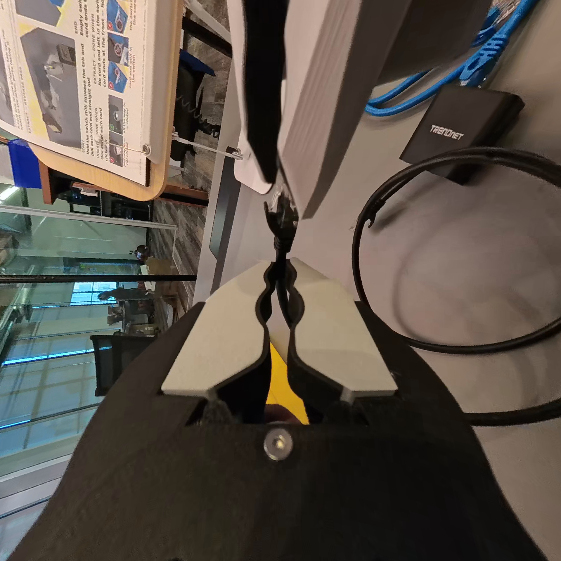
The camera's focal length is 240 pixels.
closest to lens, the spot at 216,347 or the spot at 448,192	the spot at 216,347
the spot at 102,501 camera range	4 cm
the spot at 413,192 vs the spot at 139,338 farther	the spot at 139,338
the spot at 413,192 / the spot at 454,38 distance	16 cm
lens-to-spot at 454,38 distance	6 cm
